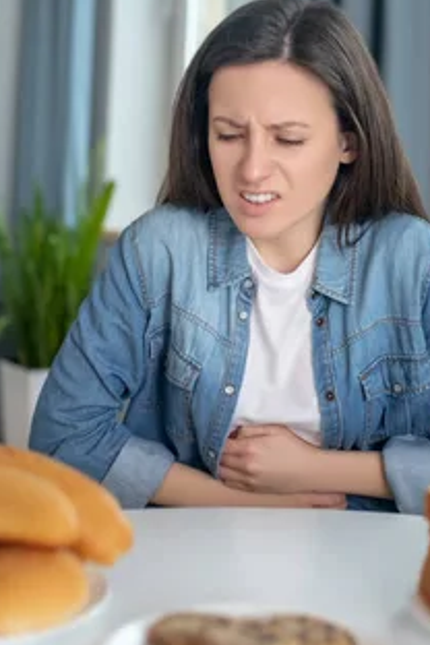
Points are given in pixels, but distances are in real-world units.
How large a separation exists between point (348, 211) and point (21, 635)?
82 centimetres

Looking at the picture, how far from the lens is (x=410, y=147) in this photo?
2.55 meters

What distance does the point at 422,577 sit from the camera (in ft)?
2.86

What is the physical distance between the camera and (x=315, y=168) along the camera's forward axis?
1.33m

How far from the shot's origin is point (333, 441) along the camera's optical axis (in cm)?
141

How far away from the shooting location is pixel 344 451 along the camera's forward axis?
133 cm

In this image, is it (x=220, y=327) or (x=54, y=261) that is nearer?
(x=220, y=327)

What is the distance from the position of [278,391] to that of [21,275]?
2.24 meters

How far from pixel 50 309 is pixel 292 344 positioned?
215cm

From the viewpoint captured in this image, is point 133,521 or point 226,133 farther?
point 226,133

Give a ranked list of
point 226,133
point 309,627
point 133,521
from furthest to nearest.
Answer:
1. point 226,133
2. point 133,521
3. point 309,627

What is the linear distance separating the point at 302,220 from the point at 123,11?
108 inches

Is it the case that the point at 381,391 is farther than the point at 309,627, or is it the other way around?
the point at 381,391

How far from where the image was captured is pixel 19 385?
360 cm

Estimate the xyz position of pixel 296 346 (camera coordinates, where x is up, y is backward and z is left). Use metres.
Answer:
(-0.03, -1.44, -0.10)

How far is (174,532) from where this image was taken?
1.06m

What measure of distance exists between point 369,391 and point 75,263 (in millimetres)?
2124

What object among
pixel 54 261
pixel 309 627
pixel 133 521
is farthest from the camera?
pixel 54 261

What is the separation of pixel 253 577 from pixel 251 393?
50 cm

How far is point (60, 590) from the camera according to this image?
769 mm

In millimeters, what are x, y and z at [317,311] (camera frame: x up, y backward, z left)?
(14, -1416, -124)

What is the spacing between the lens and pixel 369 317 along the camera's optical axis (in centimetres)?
140

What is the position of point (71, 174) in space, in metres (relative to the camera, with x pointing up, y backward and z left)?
(0.49, -3.86, 0.47)
